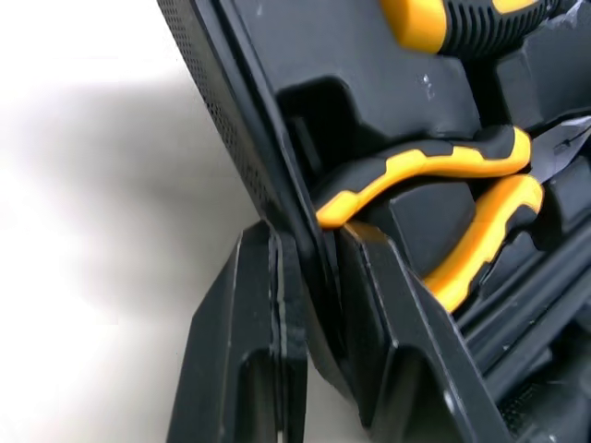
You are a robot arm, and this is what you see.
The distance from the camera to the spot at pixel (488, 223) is 11.5 cm.
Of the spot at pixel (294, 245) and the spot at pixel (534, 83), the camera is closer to the spot at pixel (294, 245).
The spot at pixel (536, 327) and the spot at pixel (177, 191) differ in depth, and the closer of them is the spot at pixel (536, 327).
